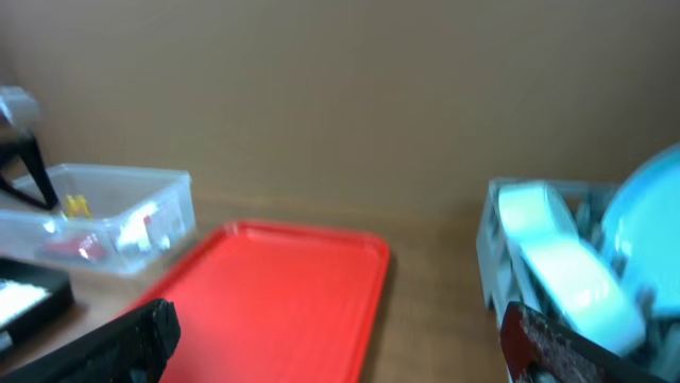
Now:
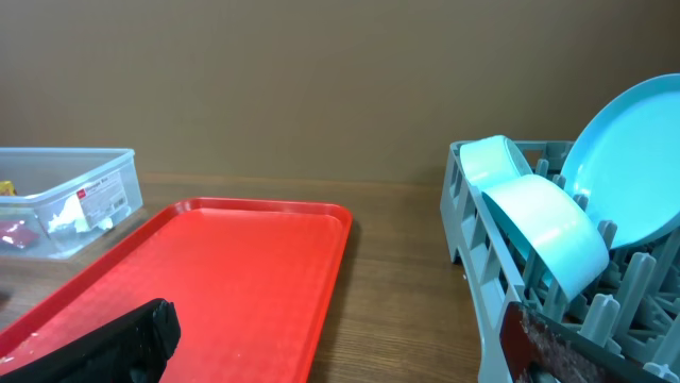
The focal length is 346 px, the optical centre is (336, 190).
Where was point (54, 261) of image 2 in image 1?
[122, 277]
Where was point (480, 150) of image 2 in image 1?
[519, 198]
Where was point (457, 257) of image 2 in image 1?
[491, 303]
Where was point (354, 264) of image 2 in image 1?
[390, 300]
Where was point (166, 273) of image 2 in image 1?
[218, 297]
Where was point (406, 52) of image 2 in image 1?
[448, 93]
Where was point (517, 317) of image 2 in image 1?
on the gripper
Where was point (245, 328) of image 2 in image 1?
[290, 359]
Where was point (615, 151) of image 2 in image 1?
[662, 208]
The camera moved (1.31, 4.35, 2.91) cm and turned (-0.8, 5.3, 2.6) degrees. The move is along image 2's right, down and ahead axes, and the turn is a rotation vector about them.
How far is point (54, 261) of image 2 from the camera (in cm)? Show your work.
Match in image 1: (122, 277)
Lens distortion: small
Without the rotation = (122, 277) rotated by (0.8, -5.3, -2.6) degrees = (80, 288)
Shift in y = 288 - 261 = 27 px
Pixels from centre = 288 - 190 = 98 px
Depth = (focal length * move down - pixels from centre * move ahead) / shift = (346 * 4.35 - 98 * 2.91) / 27 = (1505.1 - 285.18) / 27 = 1219.92 / 27 = 45.2 cm
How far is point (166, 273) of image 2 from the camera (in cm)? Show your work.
Match in image 1: (218, 297)
Lens distortion: small
Without the rotation = (218, 297) rotated by (0.8, -5.3, -2.6) degrees = (187, 302)
Shift in y = 302 - 273 = 29 px
Pixels from centre = 302 - 190 = 112 px
Depth = (focal length * move down - pixels from centre * move ahead) / shift = (346 * 4.35 - 112 * 2.91) / 29 = (1505.1 - 325.92) / 29 = 1179.18 / 29 = 40.7 cm
